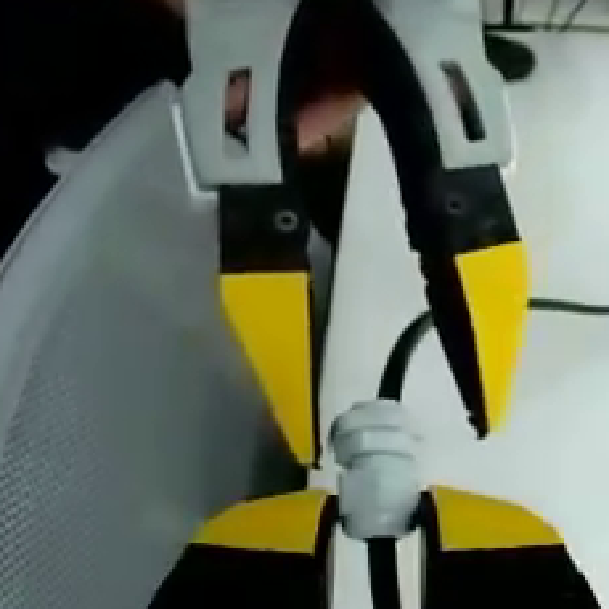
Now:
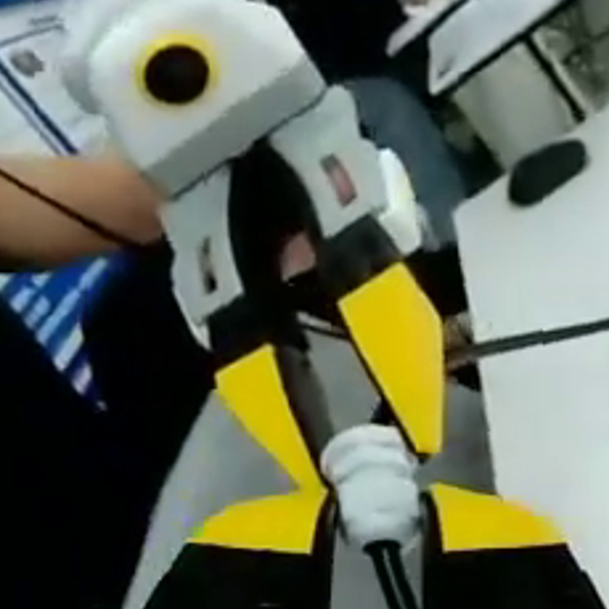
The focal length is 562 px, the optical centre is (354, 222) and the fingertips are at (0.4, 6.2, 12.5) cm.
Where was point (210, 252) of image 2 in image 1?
[245, 93]
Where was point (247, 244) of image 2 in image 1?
[287, 101]
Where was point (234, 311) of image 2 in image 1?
[263, 195]
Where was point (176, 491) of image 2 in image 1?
[16, 282]
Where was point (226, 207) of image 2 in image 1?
[282, 43]
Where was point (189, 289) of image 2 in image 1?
[203, 130]
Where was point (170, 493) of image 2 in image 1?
[9, 283]
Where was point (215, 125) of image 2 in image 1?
out of view
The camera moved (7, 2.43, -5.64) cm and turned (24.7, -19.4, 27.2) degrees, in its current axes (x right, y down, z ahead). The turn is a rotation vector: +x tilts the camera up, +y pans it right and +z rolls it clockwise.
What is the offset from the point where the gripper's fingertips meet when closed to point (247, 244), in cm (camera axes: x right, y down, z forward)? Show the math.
In image 1: (287, 101)
Lens distortion: small
Corrected for the turn = (287, 101) rotated by (-24.7, 19.4, -27.2) degrees = (485, 339)
Shift in x = 485 - 247 = 238 px
Pixels from centre = 485 - 354 = 131 px
Depth = (focal length * move right - pixels from centre * move ahead) / shift = (562 * 7 - 131 * (-5.64)) / 238 = (3934 - (-738.84)) / 238 = 4672.84 / 238 = 19.6 cm
Right of the camera = (x - centre x) * depth / focal length = (247 - 354) * 19.6 / 562 = -3.7 cm
Down from the camera = (y - centre y) * depth / focal length = (244 - 222) * 19.6 / 562 = 0.8 cm
From the fingertips = (right, down, depth) - fingertips = (-3.7, 0.8, 19.6) - (0.4, 6.2, 12.5) = (-4.1, -5.4, 7.1) cm
If I closed now, would that point be between the fingertips? no
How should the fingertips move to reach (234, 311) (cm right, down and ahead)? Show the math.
In image 1: (263, 195)
Lens distortion: small
Corrected for the turn = (263, 195) rotated by (-24.7, 19.4, -27.2) degrees = (511, 444)
Shift in x = 511 - 234 = 277 px
Pixels from centre = 511 - 354 = 157 px
Depth = (focal length * move right - pixels from centre * move ahead) / shift = (562 * 7 - 157 * (-5.64)) / 277 = (3934 - (-885.48)) / 277 = 4819.48 / 277 = 17.4 cm
Right of the camera = (x - centre x) * depth / focal length = (234 - 354) * 17.4 / 562 = -3.7 cm
Down from the camera = (y - centre y) * depth / focal length = (311 - 222) * 17.4 / 562 = 2.8 cm
From the fingertips = (right, down, depth) - fingertips = (-3.7, 2.8, 17.4) - (0.4, 6.2, 12.5) = (-4.1, -3.4, 4.9) cm
If I closed now, would that point be between the fingertips? no
